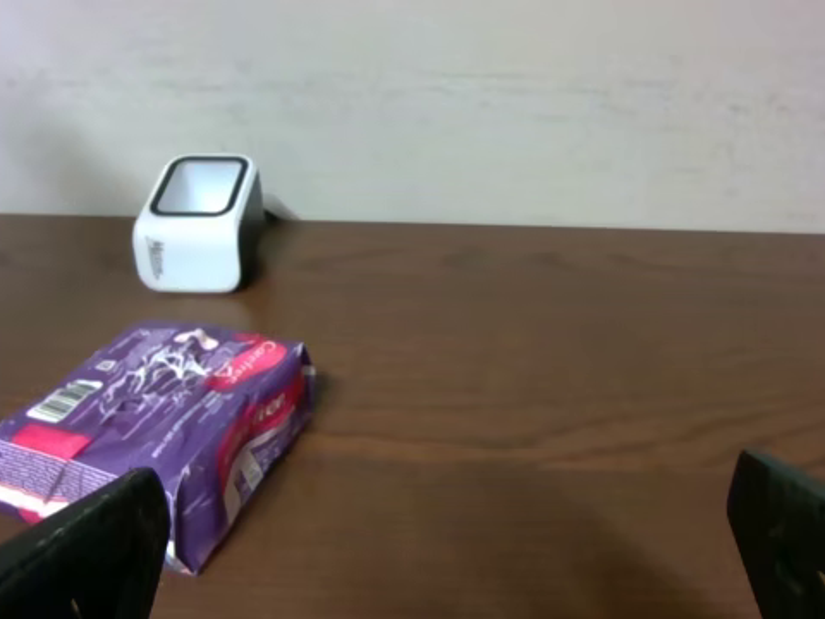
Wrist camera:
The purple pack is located 21.7 cm from the end effector's fingertips.
